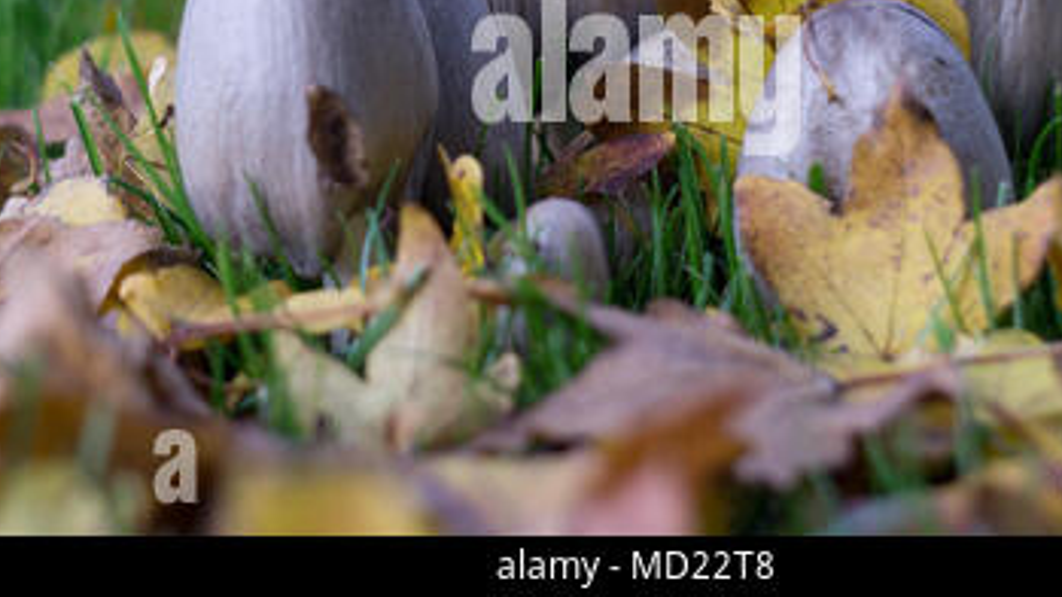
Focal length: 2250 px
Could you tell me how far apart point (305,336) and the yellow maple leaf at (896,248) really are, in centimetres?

approx. 9 centimetres

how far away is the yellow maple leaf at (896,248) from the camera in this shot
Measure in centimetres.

approx. 35 centimetres

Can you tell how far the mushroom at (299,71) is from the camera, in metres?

approx. 0.35 metres

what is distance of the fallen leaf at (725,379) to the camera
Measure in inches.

approx. 12 inches

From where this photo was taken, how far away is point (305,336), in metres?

approx. 0.34 metres

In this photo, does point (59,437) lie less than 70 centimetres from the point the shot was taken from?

yes

